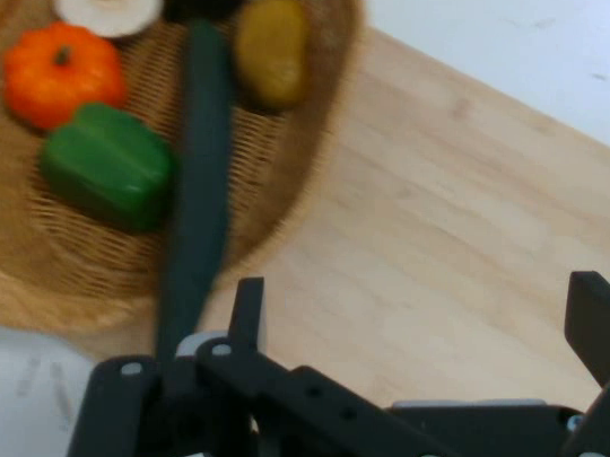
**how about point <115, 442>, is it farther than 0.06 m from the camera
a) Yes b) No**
a

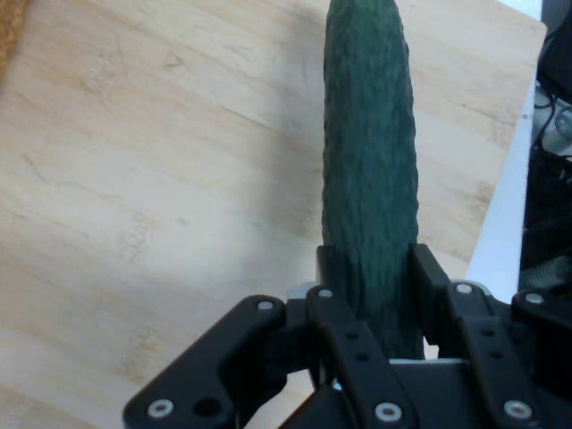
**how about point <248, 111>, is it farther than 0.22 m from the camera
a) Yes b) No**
a

